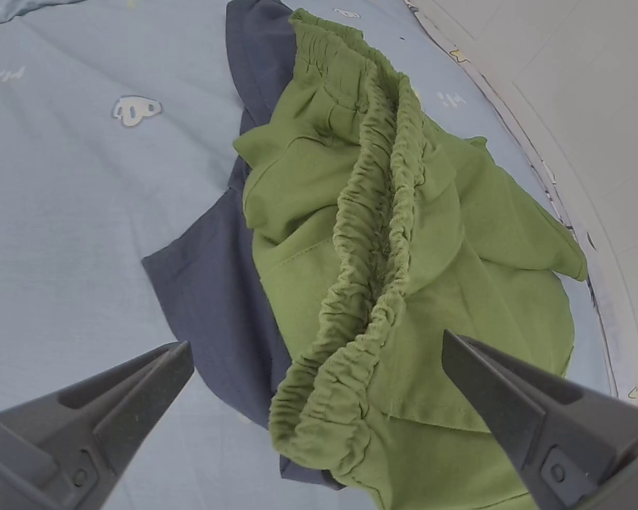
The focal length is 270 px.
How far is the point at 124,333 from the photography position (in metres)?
0.15

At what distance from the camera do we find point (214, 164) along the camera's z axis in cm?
20.1

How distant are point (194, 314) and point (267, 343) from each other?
0.05 m

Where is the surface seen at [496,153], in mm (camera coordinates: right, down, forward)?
(251, -133, 320)

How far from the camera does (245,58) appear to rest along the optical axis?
0.759ft

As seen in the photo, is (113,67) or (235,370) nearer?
(235,370)

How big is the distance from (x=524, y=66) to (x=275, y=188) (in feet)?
1.66

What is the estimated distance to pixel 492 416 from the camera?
0.07m

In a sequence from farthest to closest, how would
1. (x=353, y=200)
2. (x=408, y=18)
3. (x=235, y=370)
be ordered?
(x=408, y=18) > (x=235, y=370) > (x=353, y=200)

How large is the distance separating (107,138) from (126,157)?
33 millimetres

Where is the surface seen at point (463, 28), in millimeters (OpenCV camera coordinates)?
(321, -469, 411)

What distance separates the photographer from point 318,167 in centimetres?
13.5

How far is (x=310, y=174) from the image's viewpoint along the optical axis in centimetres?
13.5

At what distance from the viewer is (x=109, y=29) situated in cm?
21.9

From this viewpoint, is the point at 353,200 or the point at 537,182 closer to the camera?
the point at 353,200

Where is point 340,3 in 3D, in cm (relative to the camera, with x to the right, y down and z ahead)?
(4.5, -47.2, 37.6)

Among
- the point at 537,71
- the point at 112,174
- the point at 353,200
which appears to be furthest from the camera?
the point at 537,71

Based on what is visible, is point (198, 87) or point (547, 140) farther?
point (547, 140)

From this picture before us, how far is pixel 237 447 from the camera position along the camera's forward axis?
0.14 m

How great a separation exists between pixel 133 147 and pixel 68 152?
62 millimetres

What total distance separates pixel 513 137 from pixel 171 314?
1.673ft

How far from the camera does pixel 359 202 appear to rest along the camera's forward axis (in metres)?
0.10

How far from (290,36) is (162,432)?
1.187 feet
